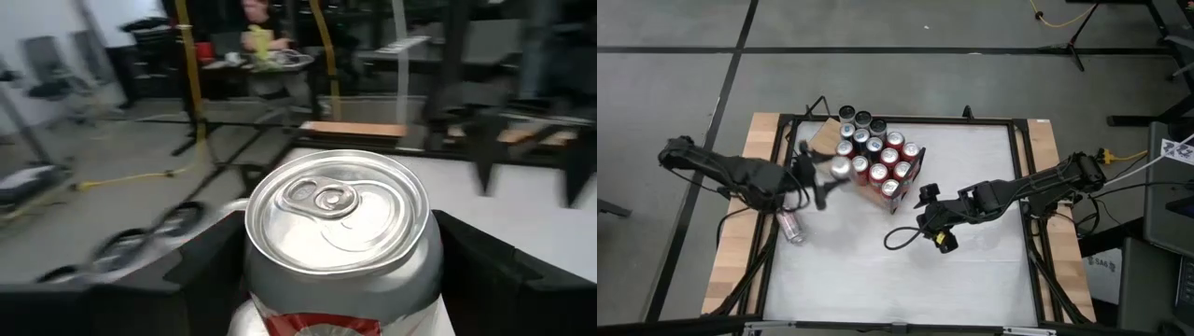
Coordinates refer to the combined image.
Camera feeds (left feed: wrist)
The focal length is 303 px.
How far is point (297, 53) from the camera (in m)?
2.300
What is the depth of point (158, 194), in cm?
235.5
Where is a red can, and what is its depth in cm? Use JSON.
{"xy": [340, 232], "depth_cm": 8.7}
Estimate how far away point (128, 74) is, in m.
4.045
